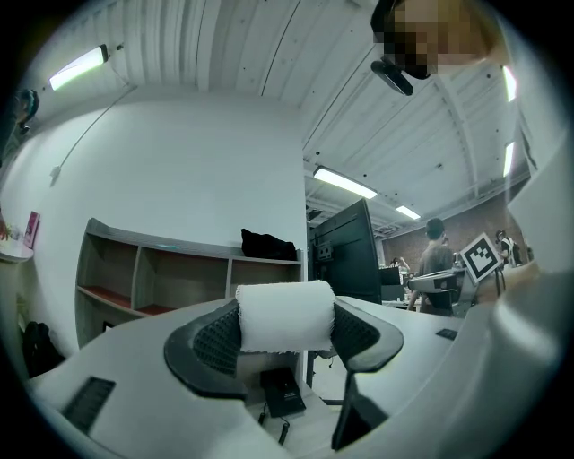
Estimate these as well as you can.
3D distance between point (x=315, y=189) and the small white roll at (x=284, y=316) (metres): 2.7
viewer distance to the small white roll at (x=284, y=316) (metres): 0.1
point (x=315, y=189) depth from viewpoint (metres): 2.6
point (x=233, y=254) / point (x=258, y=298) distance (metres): 0.5
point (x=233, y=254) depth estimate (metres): 0.5
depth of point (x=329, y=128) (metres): 1.4
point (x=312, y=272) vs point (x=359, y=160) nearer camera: point (x=312, y=272)
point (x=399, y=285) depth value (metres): 1.7
